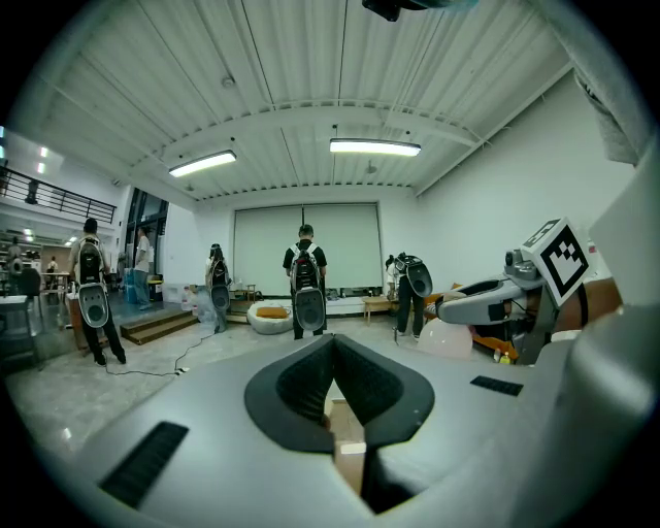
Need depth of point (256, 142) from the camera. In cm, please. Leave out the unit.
187.6

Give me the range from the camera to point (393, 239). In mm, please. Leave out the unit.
3522

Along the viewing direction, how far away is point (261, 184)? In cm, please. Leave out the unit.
313.5

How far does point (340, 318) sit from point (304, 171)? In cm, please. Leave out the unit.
321.1

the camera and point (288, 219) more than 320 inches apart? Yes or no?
no

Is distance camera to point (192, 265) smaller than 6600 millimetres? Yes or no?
yes

